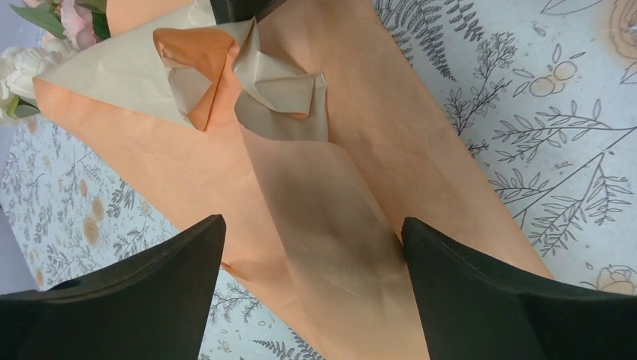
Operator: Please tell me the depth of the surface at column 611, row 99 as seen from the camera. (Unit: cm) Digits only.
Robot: 13.9
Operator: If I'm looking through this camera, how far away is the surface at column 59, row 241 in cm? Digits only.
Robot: 46.8
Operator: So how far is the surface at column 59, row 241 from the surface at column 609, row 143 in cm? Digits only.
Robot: 61.4
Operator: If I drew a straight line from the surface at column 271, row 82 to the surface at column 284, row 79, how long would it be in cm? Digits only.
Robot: 0.9
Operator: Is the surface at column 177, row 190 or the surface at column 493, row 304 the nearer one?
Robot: surface at column 493, row 304
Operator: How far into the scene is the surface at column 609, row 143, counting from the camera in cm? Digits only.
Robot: 14.1
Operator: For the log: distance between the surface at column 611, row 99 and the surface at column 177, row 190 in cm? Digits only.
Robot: 25.5
